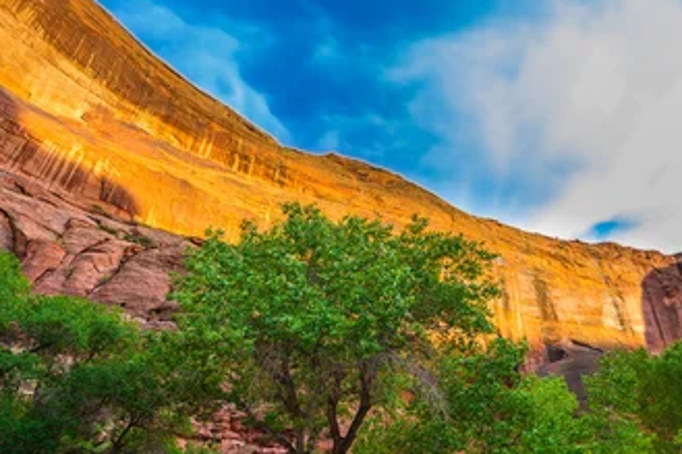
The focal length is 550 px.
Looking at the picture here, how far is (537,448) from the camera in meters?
8.74

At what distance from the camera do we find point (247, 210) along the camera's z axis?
53701 mm

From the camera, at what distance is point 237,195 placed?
54.7 m

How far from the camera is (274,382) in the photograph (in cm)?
1148

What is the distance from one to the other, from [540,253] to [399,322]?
231 feet

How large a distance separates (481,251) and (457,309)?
154 centimetres

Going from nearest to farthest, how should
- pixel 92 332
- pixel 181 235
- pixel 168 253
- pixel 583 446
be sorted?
pixel 583 446, pixel 92 332, pixel 168 253, pixel 181 235

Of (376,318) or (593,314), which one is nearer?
(376,318)

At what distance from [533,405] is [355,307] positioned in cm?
423

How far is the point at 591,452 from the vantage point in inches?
375

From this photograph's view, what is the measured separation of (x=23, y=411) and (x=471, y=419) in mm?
11426

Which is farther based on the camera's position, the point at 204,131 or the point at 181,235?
the point at 204,131

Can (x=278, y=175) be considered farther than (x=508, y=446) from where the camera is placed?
Yes

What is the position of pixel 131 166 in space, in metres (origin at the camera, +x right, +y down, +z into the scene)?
(-16.97, -4.85, 49.50)

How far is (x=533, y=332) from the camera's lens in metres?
64.5

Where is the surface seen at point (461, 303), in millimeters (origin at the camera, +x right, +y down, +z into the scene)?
(2596, 1642, 11432)

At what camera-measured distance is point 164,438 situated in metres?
15.9

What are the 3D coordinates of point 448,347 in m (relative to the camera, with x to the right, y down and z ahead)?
(2.45, 2.70, 12.00)

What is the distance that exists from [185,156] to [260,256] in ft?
154

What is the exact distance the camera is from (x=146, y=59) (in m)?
64.4

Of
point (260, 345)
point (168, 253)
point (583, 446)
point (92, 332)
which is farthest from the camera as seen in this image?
point (168, 253)

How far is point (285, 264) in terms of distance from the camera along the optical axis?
35.5 feet

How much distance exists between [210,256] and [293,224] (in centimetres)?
185
